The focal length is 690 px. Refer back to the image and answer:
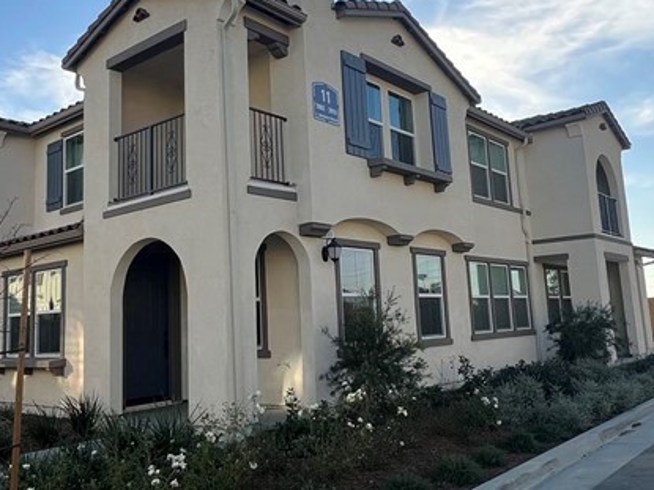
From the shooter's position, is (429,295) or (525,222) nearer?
(429,295)

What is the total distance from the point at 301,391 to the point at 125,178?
16.2 feet

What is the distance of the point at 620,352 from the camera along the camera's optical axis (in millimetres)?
22122

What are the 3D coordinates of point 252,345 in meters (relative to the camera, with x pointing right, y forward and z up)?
(-1.14, 10.50, -1.50)

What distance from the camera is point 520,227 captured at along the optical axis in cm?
2028

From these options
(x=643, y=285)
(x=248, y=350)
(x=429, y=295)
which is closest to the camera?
(x=248, y=350)

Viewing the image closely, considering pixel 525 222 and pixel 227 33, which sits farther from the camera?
pixel 525 222

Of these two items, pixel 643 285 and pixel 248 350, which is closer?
pixel 248 350

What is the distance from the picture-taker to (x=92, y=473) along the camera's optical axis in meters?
7.16

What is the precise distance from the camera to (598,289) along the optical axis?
20365 millimetres

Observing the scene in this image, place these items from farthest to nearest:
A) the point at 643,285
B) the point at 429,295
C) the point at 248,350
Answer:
the point at 643,285
the point at 429,295
the point at 248,350

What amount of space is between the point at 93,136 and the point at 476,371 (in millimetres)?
9782

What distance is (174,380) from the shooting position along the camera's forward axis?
14.1 metres

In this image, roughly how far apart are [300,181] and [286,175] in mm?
293

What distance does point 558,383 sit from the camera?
15163 mm

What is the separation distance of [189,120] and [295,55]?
2.43 metres

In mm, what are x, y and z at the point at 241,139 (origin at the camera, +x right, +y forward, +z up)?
(-1362, 10836, 1701)

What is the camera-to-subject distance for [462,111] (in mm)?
17265

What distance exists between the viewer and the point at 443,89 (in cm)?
1640

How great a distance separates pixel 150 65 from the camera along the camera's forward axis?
13.1 metres

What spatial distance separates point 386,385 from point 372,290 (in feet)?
8.17

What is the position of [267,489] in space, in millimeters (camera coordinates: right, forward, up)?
(-660, 7558, -2620)

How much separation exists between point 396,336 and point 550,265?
1056 centimetres
